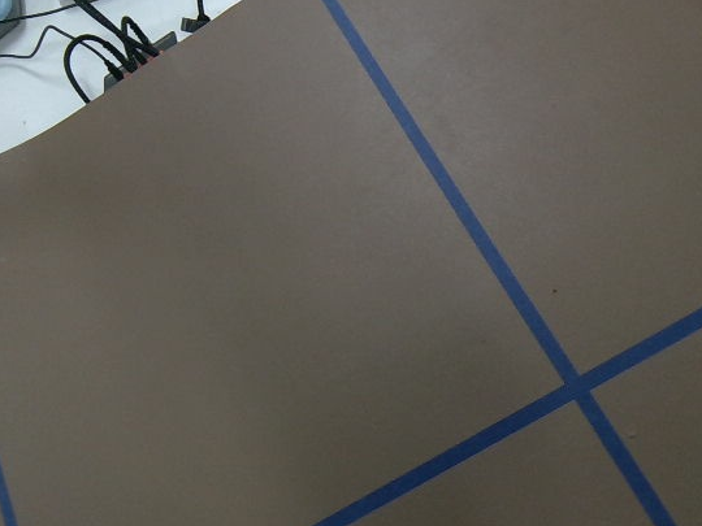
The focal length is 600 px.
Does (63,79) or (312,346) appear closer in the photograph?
(312,346)

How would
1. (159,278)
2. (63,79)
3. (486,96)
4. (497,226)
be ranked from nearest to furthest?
(497,226)
(486,96)
(159,278)
(63,79)

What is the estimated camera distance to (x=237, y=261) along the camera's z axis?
0.45 m

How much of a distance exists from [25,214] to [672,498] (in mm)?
521

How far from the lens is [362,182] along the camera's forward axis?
0.44 meters

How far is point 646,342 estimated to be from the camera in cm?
36.0

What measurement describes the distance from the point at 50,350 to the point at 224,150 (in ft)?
0.68

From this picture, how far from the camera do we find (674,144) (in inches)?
15.19

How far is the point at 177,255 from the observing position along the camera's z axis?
0.46 meters

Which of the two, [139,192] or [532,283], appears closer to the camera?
[532,283]

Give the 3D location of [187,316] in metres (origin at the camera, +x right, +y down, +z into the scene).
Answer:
(-0.121, 0.040, 0.447)

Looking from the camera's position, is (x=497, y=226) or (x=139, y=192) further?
(x=139, y=192)

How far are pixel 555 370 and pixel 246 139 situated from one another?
11.22 inches

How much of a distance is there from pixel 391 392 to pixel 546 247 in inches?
5.44

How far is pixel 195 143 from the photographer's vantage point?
0.49 metres

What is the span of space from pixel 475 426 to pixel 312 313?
0.434 feet

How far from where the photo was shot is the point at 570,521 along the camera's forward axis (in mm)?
346

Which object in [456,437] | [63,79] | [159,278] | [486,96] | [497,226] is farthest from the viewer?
[63,79]

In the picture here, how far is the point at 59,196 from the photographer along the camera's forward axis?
1.668ft

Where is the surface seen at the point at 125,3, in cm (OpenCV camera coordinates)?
(-25.2, -29.1, 67.2)

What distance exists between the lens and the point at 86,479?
43.4 centimetres

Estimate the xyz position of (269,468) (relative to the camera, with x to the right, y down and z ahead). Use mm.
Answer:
(-54, 137, 401)

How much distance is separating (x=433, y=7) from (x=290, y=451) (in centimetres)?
34.3
